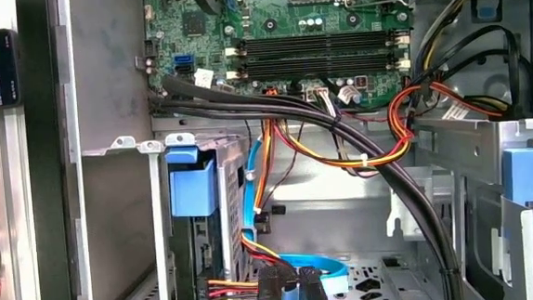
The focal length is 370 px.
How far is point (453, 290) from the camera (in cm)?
21.6
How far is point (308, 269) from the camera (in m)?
0.154
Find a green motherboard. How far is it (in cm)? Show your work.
Pixel: (271, 20)
Edges: (145, 9), (408, 9)
Apparent span = 408 - 145 = 263 px
True span: about 24.1 cm
Depth = focal length * true span / apparent span = 370 * 24.1 / 263 = 33.9 cm
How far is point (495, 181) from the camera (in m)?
0.192
